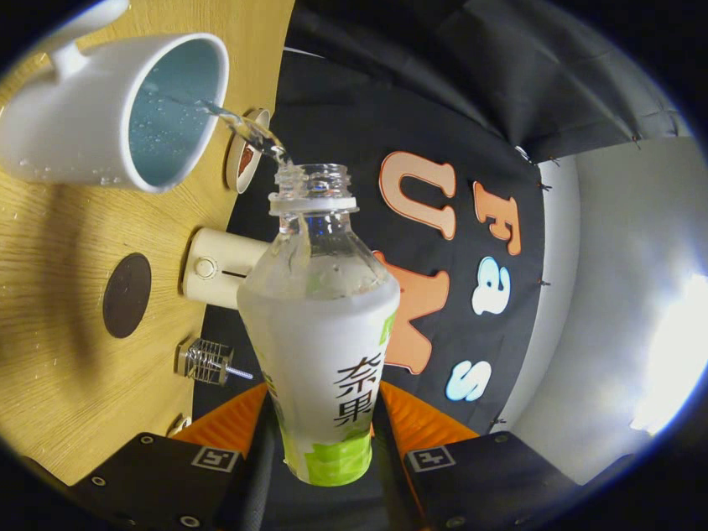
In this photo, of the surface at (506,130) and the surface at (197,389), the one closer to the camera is the surface at (197,389).
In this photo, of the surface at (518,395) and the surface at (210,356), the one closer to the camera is the surface at (210,356).
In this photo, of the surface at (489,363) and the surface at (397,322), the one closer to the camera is the surface at (397,322).
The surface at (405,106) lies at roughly eighty-seven centimetres from the camera.
